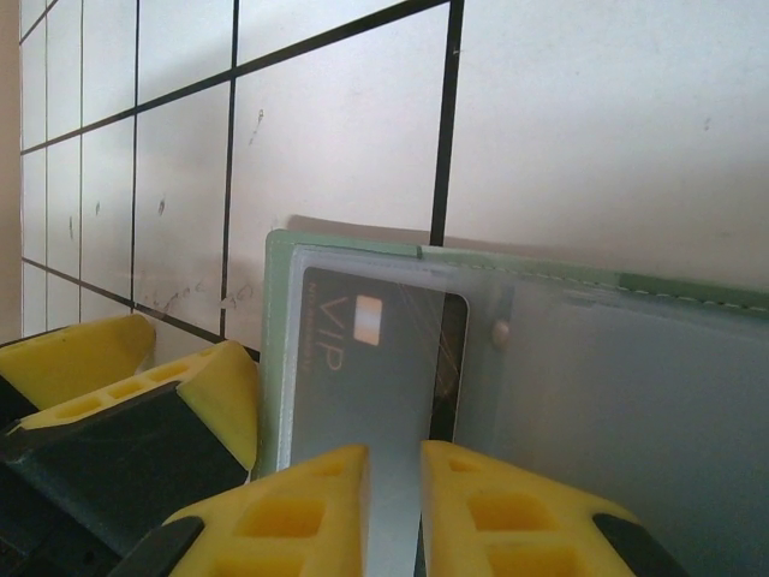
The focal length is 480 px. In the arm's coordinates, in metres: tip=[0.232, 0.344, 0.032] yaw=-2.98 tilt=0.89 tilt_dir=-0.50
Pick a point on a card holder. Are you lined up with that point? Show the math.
Card holder: pixel (275, 350)
Going straight down, the gripper lands at: (449, 449)
Gap right in the picture: about -0.061 m
Gap up in the picture: about 0.019 m
Picture right, in the arm's axes = (cos(yaw), sin(yaw)) = (cos(-2.98), sin(-2.98)) = (-0.987, -0.161)
Picture up, in the arm's axes = (-sin(yaw), cos(yaw)) = (0.161, -0.987)
Move = gap right * picture right + gap up * picture up = -0.061 * (-0.987, -0.161) + 0.019 * (0.161, -0.987) = (0.063, -0.009) m
Goal = tip + move = (0.232, 0.344) + (0.063, -0.009) = (0.295, 0.335) m
Distance to move = sqrt(0.063^2 + (-0.009)^2) = 0.064 m
Lined up (within 0.02 m)? 0.064 >= 0.02, so no
